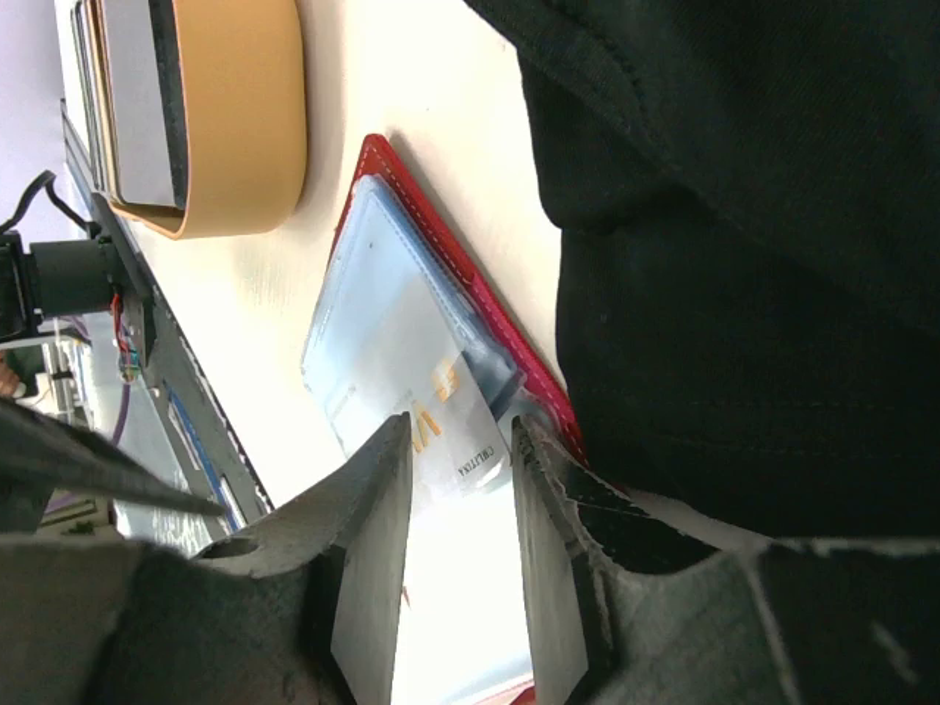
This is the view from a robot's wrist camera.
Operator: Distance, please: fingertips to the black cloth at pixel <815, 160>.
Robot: 9.8 cm
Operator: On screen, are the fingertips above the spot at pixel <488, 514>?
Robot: yes
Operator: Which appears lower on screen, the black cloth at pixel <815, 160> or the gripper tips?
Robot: the gripper tips
